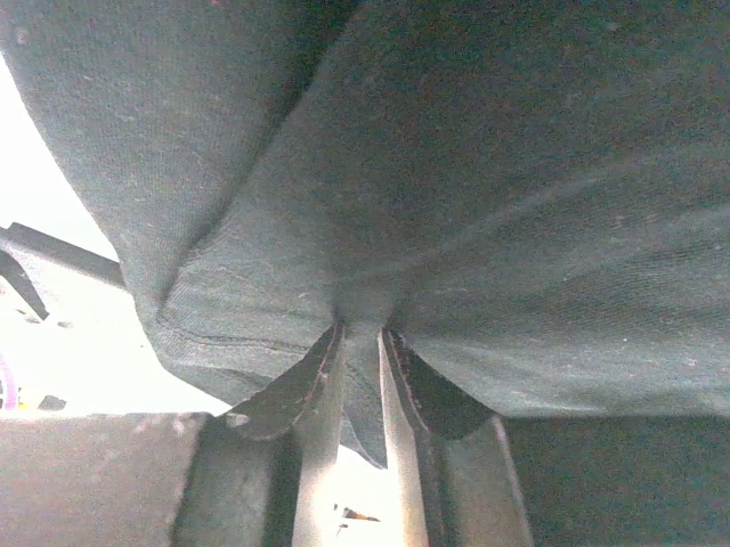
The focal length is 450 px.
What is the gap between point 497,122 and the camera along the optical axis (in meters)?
0.083

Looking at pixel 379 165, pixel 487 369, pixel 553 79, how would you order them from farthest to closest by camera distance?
pixel 487 369 → pixel 379 165 → pixel 553 79

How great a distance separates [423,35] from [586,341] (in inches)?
3.64

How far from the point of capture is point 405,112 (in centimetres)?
8.6

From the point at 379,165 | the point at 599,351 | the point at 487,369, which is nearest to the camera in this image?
the point at 379,165

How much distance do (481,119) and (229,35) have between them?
49 millimetres

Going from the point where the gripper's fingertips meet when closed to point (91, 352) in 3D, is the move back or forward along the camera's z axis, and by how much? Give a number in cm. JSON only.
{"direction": "forward", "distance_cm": 15.1}

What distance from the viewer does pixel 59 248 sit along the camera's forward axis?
0.187 meters

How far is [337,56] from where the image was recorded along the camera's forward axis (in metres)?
0.081

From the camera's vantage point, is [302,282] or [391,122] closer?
[391,122]

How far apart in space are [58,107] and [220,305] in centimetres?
7.7

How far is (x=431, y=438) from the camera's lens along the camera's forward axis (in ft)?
0.130

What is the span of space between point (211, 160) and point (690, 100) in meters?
0.096

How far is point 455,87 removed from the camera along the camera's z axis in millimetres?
79

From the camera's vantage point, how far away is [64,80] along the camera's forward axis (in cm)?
9.2

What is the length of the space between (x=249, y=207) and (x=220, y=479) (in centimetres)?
9.3

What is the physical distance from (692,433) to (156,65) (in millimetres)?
101

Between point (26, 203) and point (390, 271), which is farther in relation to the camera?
point (26, 203)

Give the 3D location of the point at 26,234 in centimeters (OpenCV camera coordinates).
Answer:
(-14.4, -1.9, 18.7)

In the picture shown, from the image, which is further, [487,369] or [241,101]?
[487,369]

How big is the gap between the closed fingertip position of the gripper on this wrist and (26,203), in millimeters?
138

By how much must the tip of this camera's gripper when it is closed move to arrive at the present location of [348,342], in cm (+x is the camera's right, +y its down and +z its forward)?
(-0.5, 0.5, 1.2)

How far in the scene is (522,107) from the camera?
7.9 cm

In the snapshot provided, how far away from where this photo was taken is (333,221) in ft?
0.379

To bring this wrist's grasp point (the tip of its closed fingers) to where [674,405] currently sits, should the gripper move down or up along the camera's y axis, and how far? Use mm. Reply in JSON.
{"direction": "down", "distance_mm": 23}

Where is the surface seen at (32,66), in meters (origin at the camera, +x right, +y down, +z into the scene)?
(-0.068, -0.044, 0.090)

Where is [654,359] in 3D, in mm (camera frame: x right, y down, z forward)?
(81, 22, 124)
